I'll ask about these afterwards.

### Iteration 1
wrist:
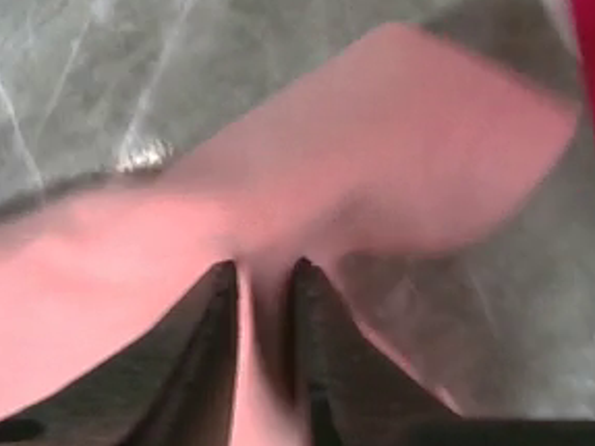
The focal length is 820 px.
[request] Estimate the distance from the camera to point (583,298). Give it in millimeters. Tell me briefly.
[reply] Estimated at 283 millimetres.
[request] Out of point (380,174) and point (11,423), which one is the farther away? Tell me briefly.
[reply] Point (380,174), by depth.
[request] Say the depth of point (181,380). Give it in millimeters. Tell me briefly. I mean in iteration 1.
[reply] Depth: 102 millimetres.

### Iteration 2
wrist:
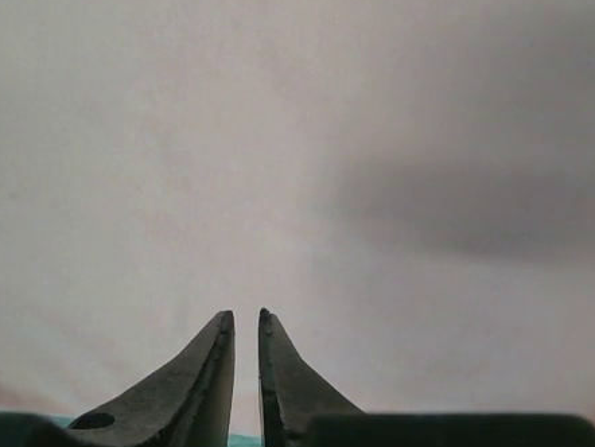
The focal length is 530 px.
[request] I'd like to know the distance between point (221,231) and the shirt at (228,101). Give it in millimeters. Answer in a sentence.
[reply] That's roughly 50 millimetres.
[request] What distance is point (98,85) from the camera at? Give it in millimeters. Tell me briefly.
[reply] About 197 millimetres from the camera.
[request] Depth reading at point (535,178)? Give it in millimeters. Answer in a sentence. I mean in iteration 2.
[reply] It's 194 millimetres away.

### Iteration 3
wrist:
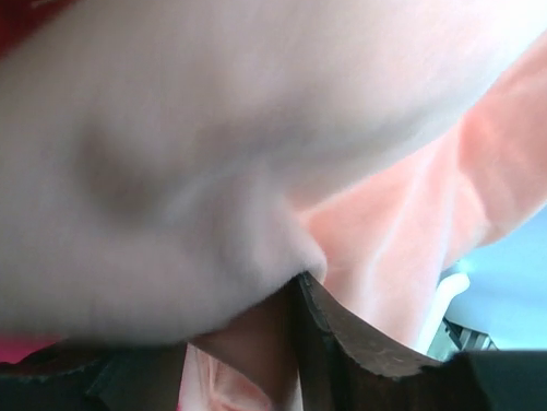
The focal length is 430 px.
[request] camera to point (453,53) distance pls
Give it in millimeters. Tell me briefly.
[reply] About 113 millimetres.

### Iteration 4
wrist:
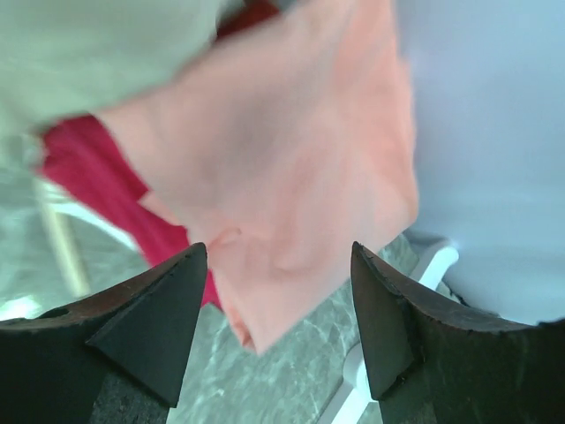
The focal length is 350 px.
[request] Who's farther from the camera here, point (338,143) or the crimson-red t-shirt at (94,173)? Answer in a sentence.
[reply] Point (338,143) lies farther out.
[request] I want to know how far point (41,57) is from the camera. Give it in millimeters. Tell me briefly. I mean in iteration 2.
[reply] Depth: 195 millimetres.
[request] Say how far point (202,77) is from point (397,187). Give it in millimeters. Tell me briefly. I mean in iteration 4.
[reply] approx 199 millimetres
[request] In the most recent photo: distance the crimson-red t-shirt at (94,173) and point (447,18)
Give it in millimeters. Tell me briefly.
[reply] About 252 millimetres.
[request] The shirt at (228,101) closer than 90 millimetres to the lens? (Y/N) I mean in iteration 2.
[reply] N
